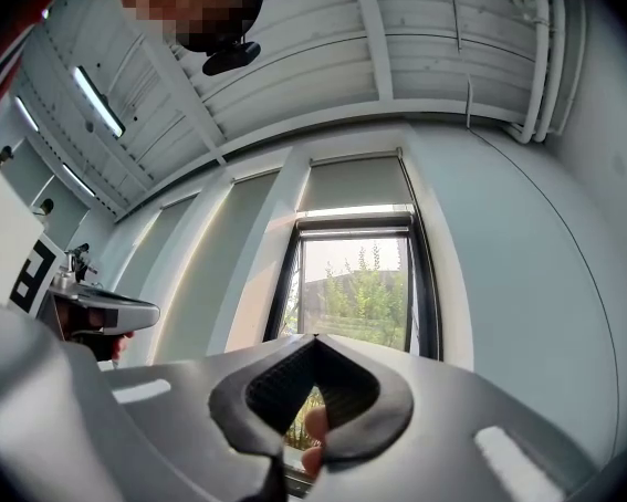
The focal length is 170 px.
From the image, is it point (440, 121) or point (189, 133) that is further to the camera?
point (189, 133)

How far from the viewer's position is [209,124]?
136.0cm

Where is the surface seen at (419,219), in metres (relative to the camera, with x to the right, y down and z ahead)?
(0.585, -0.175, 0.826)

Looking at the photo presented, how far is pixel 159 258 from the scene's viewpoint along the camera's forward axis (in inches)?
43.61

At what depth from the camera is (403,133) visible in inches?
39.02

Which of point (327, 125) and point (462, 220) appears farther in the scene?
point (327, 125)

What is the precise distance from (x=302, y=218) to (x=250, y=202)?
551mm

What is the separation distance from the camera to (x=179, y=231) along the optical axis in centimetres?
120.2

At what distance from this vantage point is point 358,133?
1.12 meters

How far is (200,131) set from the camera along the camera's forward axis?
1317mm

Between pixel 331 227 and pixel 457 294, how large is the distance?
0.75 m

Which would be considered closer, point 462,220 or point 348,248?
point 462,220

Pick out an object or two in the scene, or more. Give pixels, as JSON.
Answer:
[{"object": "grey window screen", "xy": [358, 182]}]

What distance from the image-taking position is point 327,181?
1.21 m

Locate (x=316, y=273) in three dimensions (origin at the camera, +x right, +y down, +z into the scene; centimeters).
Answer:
(2.2, 15.1, 110.0)

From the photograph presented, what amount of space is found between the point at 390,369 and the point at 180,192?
2801 mm

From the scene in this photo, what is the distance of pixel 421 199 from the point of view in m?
0.80

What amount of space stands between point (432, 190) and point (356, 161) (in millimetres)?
804
